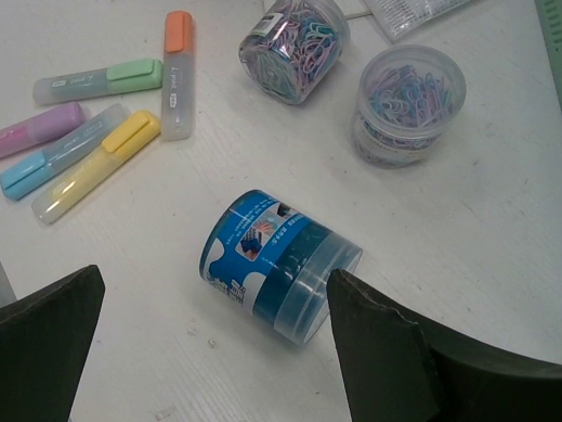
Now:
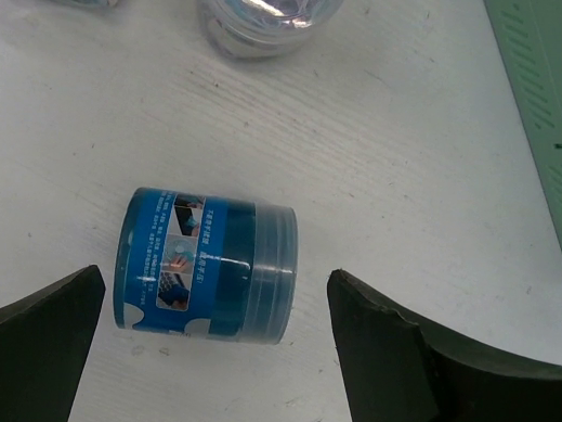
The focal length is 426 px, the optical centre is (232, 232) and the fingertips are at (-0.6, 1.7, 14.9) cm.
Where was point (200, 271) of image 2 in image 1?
[276, 237]
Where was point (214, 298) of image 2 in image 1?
[275, 263]
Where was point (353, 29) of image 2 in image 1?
[460, 171]
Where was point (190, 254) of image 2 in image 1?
[275, 225]
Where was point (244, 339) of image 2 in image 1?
[279, 323]
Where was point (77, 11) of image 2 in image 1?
[279, 104]
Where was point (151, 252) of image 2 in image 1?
[251, 213]
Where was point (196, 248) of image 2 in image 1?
[281, 224]
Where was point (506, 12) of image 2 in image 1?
out of view
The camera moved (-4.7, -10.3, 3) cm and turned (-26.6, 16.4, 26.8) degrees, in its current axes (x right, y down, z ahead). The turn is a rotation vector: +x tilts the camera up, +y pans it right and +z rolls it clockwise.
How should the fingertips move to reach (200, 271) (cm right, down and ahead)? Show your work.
Same point in image 1: (276, 237)
Lens distortion: small
Without the rotation = (276, 237) rotated by (26.6, -16.4, -26.8) degrees = (100, 37)
Shift in y = 37 - 271 = -234 px
Pixels from centre = 37 - 232 = -195 px
Depth = (focal length * move down - pixels from centre * move ahead) / shift = (426 * (-10.3) - (-195) * 3) / (-234) = (-4387.8 - (-585)) / (-234) = -3802.8 / (-234) = 16.3 cm
Right of the camera = (x - centre x) * depth / focal length = (200 - 232) * 16.3 / 426 = -1.2 cm
Down from the camera = (y - centre y) * depth / focal length = (271 - 232) * 16.3 / 426 = 1.5 cm
Offset = (right, down, depth) - fingertips = (-1.2, 1.5, 16.3) - (-0.6, 1.7, 14.9) = (-0.6, -0.2, 1.4) cm
Is that point where the fingertips would close? maybe
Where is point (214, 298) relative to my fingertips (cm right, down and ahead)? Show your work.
Same point in image 1: (275, 263)
Lens distortion: small
Without the rotation = (275, 263) rotated by (26.6, -16.4, -26.8) degrees = (113, 66)
Shift in y = 66 - 298 = -232 px
Pixels from centre = 66 - 232 = -166 px
Depth = (focal length * move down - pixels from centre * move ahead) / shift = (426 * (-10.3) - (-166) * 3) / (-232) = (-4387.8 - (-498)) / (-232) = -3889.8 / (-232) = 16.8 cm
Right of the camera = (x - centre x) * depth / focal length = (214 - 232) * 16.8 / 426 = -0.7 cm
Down from the camera = (y - centre y) * depth / focal length = (298 - 232) * 16.8 / 426 = 2.6 cm
Offset = (right, down, depth) - fingertips = (-0.7, 2.6, 16.8) - (-0.6, 1.7, 14.9) = (-0.1, 0.9, 1.9) cm
Is that point where the fingertips would close? no
